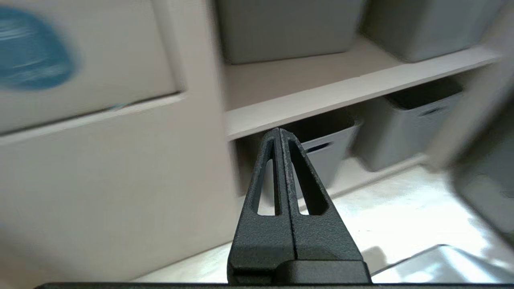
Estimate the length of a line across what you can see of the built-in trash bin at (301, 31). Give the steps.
Actual size: about 32.6 cm
Edges: (220, 31), (354, 31)
Apparent size = 354 - 220 = 134 px
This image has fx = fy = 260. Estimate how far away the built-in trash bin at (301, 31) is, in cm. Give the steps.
Depth = focal length * actual size / apparent size = 260 * 32.6 / 134 = 63.3 cm
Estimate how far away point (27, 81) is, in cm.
29.7
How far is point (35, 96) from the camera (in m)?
0.313
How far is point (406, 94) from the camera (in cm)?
95.0
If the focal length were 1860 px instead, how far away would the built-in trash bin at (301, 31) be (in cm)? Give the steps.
Depth = focal length * actual size / apparent size = 1860 * 32.6 / 134 = 452.5 cm
